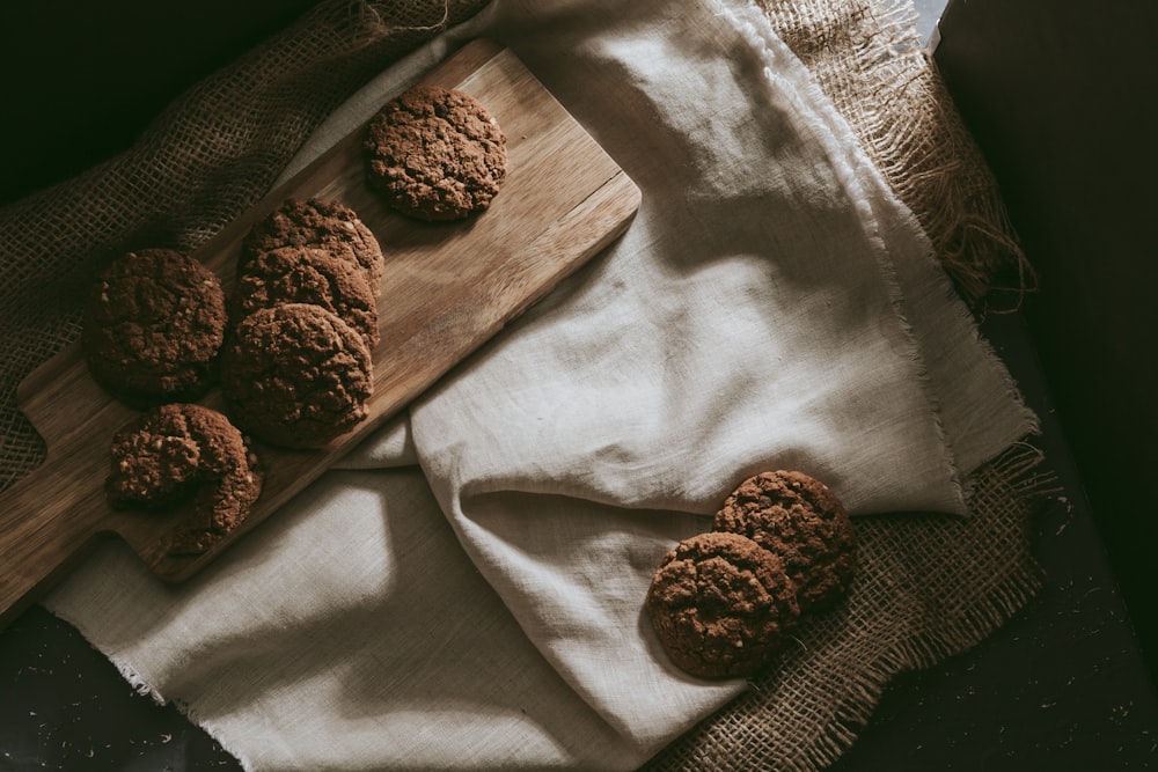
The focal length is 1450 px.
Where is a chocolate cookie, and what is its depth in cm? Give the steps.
Location: (154, 326)
Opposite edges: (139, 405), (168, 249)
Size in the image = √((168 - 139)² + (405 - 249)²) = 159 px
True size ≈ 8.0 cm
Depth = focal length × true size / size in the image = 1450 × 8.0 / 159 = 73.0 cm
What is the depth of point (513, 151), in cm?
77.9
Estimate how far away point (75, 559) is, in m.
0.741
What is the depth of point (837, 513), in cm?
73.8
